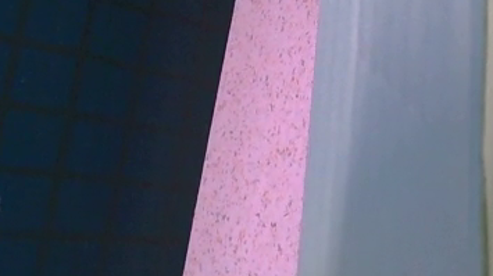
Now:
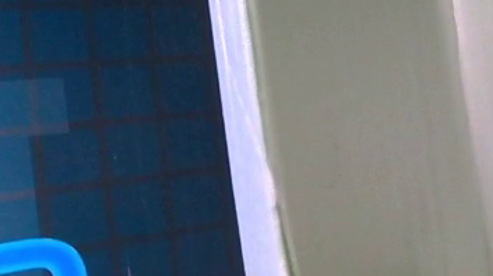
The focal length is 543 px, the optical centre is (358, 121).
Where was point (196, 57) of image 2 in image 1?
[140, 8]
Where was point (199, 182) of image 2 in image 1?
[103, 131]
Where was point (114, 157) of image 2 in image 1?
[21, 80]
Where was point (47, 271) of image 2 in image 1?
out of view
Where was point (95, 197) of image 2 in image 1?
out of view
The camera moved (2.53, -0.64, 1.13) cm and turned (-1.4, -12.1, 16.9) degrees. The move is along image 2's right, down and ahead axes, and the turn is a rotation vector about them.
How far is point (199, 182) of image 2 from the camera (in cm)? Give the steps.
Same point in image 1: (103, 131)
Lens distortion: small
Without the rotation = (103, 131) rotated by (1.4, 12.1, -16.9) degrees = (242, 170)
Disparity in x = 242 − 199 = 43 px
Pixels from centre = 242 − 358 = -116 px
Depth = (focal length × move right − pixels from centre × move ahead) ÷ disparity = (543 × 2.53 − (-116) × 1.13) ÷ 43 = (1373.79 − (-131.08)) ÷ 43 = 1504.87 ÷ 43 = 35.0 cm
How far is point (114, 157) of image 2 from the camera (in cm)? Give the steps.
Same point in image 1: (21, 80)
Lens distortion: small
Without the rotation = (21, 80) rotated by (1.4, 12.1, -16.9) degrees = (162, 146)
Disparity in x = 162 − 114 = 48 px
Pixels from centre = 162 − 358 = -196 px
Depth = (focal length × move right − pixels from centre × move ahead) ÷ disparity = (543 × 2.53 − (-196) × 1.13) ÷ 48 = (1373.79 − (-221.48)) ÷ 48 = 1595.27 ÷ 48 = 33.2 cm
